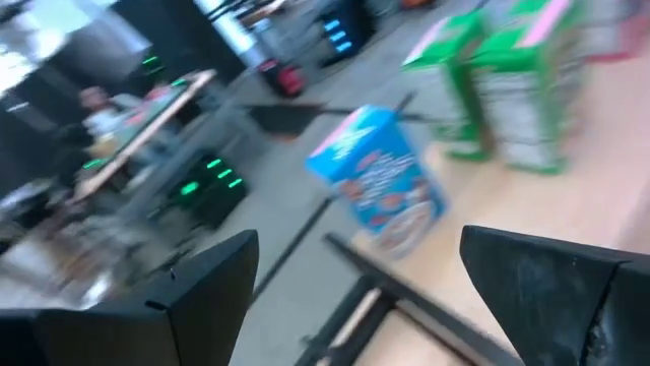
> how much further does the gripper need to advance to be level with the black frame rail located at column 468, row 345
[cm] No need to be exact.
8 cm in the pointing direction.
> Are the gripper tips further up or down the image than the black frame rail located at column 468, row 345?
In the image, the gripper tips appear further up.
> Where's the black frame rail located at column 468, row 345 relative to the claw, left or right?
Right!
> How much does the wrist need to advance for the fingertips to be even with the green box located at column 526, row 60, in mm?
Approximately 134 mm.
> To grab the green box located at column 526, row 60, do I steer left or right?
Pretty sure it's right.
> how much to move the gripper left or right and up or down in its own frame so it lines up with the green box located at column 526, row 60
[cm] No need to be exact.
Shift 12 cm to the right and 6 cm up.
